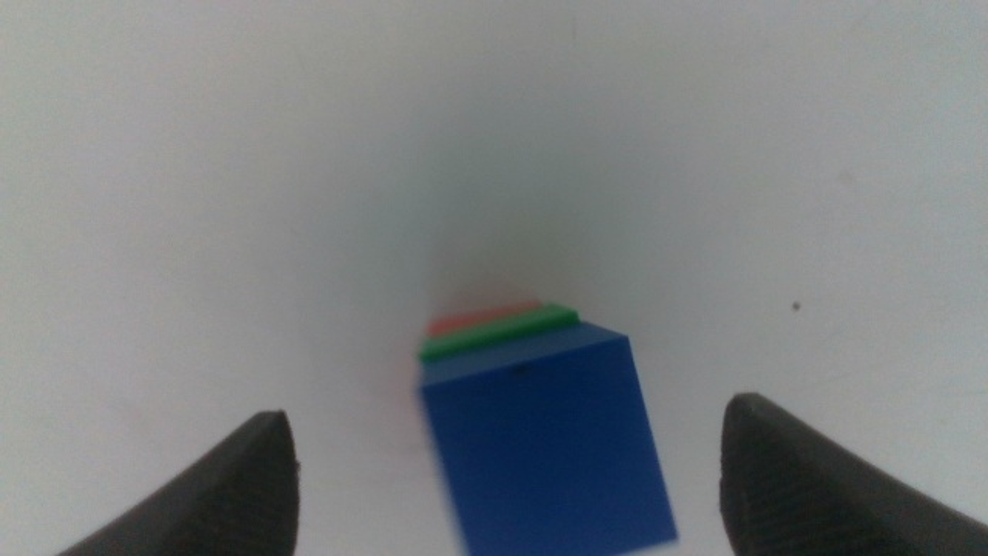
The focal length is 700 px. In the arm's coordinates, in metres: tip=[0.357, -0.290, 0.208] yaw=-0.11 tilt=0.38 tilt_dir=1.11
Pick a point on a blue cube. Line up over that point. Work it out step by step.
Blue cube: at (533, 400)
Spot straight below the gripper: (480, 399)
Error right in the picture ≈ 0.013 m
Error up in the picture ≈ -0.001 m
Picture right, in the arm's axes = (cos(yaw), sin(yaw)) = (cos(-0.11), sin(-0.11)) = (0.994, -0.110)
Picture up, in the arm's axes = (-sin(yaw), cos(yaw)) = (0.110, 0.994)
Move = error right × picture right + error up × picture up = 0.013 × (0.994, -0.110) + (-0.001) × (0.110, 0.994) = (0.013, -0.002) m
Target = tip + move = (0.357, -0.290) + (0.013, -0.002) = (0.370, -0.292) m
Length of the move = √(0.013² + (-0.002)²) = 0.013 m
Lined up before the move (within 0.02 m)? 0.013 < 0.02, so yes
